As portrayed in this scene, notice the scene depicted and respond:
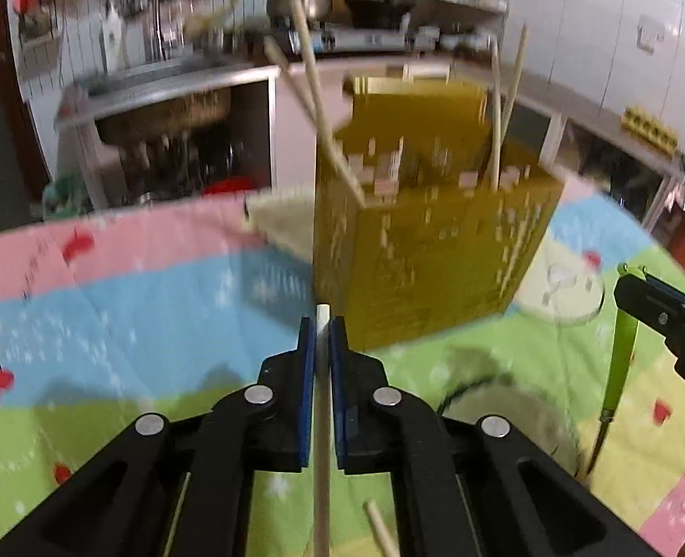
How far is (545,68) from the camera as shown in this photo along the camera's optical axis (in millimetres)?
1381

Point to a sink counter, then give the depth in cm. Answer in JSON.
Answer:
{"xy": [152, 92], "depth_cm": 66.9}

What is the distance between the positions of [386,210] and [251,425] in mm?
113

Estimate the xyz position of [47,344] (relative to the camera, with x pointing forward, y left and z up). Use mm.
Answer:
(198, 229, -60)

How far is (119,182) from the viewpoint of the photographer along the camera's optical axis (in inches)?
48.96

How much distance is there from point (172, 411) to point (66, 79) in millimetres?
1374

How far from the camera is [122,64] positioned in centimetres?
90.6

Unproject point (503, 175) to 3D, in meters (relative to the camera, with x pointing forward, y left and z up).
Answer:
(0.239, -0.125, 0.076)

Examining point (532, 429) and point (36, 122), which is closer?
point (532, 429)

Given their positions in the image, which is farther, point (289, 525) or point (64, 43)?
point (64, 43)

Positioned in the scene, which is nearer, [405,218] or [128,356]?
[405,218]

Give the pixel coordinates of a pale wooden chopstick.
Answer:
(321, 476)

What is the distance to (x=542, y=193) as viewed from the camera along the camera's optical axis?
18.5cm

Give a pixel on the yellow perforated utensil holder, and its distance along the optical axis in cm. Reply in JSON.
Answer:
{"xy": [429, 245], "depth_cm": 18.2}

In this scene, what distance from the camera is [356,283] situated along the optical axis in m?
0.186

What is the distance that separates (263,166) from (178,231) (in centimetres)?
88.9

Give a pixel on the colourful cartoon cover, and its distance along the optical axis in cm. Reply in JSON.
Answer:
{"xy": [39, 335], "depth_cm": 20.1}

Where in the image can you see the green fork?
(620, 358)

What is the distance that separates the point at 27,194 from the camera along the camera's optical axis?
3.197 ft

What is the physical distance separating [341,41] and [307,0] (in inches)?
7.75

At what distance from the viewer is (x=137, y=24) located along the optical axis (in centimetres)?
86.1

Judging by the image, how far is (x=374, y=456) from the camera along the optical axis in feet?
0.223
